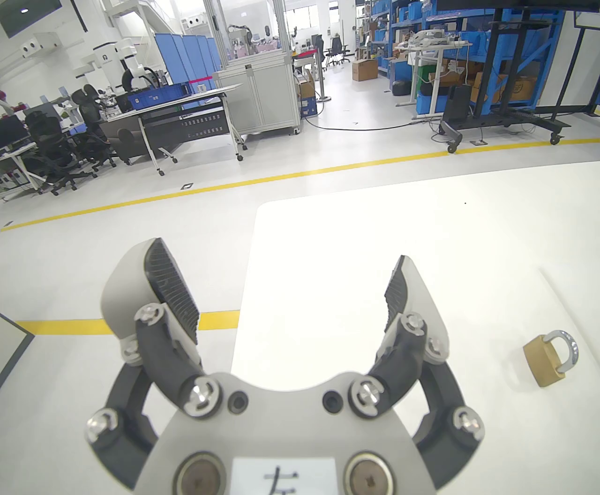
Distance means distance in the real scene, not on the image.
[request] For the log: distance between the spot at (517, 439) and the spot at (322, 150)?
[reply] Approximately 2.70 meters.
[request] how far away is the spot at (447, 18) from the camera in this shot
[reply] Approximately 2.67 meters.
[request] Work out how far the spot at (288, 50) is from the camera's viewpoint.
[reply] Approximately 2.63 meters.
